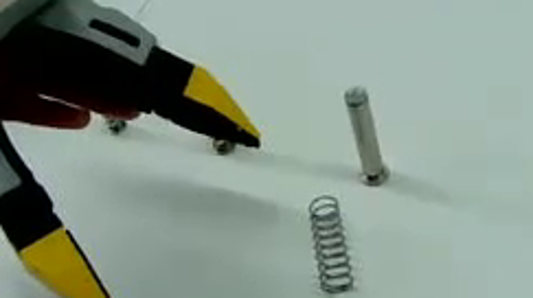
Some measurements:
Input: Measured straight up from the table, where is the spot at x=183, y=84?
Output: about 3.5 inches
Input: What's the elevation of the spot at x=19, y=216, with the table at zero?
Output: about 4.0 inches
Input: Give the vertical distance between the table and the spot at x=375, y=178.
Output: about 0.0 inches
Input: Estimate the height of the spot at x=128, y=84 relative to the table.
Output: about 3.9 inches
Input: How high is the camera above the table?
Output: about 7.4 inches
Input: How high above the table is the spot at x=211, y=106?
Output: about 3.0 inches
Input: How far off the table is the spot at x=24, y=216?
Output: about 3.9 inches
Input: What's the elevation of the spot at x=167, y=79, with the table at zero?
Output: about 3.7 inches
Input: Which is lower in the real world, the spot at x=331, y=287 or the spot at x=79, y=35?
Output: the spot at x=331, y=287
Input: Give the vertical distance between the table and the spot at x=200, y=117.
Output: about 2.8 inches
